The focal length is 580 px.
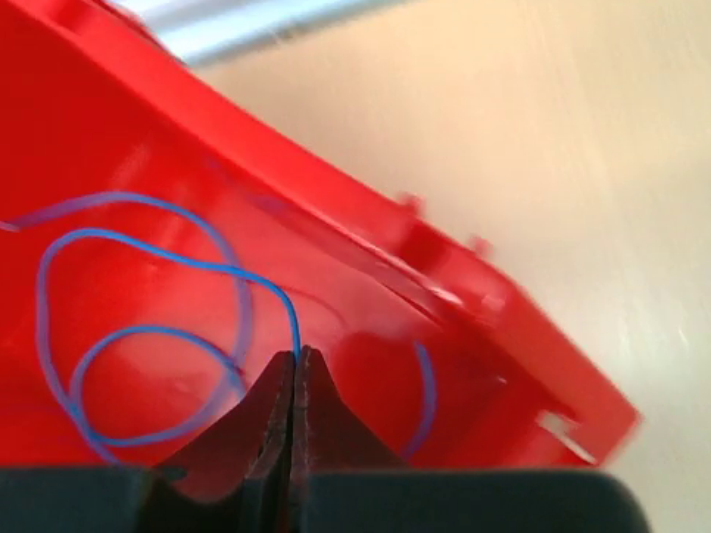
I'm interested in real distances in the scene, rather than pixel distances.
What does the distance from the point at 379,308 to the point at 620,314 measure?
6.9 cm

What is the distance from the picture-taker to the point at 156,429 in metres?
0.194

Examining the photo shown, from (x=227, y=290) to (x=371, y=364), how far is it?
5.4 cm

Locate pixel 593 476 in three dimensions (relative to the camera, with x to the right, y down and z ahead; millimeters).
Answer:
(14, 12, 35)

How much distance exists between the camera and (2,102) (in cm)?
15.2

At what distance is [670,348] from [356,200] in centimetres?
10.4

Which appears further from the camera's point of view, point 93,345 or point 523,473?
point 93,345

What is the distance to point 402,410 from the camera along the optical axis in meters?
0.180

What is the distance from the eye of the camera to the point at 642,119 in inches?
6.71

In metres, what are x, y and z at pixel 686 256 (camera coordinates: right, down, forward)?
(0.090, -0.002, 0.163)

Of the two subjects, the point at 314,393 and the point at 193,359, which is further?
the point at 193,359

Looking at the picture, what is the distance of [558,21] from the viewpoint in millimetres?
178

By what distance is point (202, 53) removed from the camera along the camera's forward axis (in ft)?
0.675

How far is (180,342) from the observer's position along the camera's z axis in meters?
0.196

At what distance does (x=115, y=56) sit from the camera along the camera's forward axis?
120 millimetres

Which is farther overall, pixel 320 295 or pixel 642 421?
pixel 320 295

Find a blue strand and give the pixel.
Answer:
[243,274]
